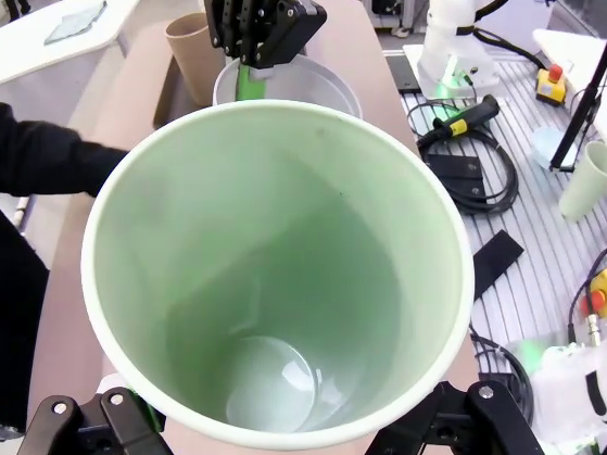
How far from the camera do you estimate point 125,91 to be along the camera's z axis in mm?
757

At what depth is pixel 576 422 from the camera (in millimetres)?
385

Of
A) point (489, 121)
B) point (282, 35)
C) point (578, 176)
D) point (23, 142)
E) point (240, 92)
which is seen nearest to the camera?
point (282, 35)

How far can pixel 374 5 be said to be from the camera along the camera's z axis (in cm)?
218.5

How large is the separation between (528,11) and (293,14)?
237.2cm

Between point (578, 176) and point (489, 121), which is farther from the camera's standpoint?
point (489, 121)

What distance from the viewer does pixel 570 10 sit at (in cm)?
271.7

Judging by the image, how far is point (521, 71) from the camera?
3.081 feet

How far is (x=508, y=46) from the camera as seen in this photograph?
0.89 m

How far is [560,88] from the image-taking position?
2.699 ft

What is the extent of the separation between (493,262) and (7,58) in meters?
1.61

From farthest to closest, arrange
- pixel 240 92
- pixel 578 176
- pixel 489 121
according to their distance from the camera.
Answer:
pixel 489 121 → pixel 578 176 → pixel 240 92

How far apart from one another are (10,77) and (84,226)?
854 millimetres

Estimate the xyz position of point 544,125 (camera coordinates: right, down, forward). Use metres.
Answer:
(0.594, -0.249, 0.823)

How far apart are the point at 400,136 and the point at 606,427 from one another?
1.770 feet

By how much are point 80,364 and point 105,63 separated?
8.612 ft

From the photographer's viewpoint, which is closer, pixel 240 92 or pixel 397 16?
pixel 240 92

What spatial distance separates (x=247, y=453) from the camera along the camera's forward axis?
1.241 feet

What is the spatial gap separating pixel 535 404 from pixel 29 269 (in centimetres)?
80.6

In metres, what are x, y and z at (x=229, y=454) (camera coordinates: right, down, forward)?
(-0.080, 0.250, 0.380)

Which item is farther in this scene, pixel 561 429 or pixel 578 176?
pixel 578 176

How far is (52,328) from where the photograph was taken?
477 mm

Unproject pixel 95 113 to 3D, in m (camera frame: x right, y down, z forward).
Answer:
(-1.245, -0.681, 2.065)
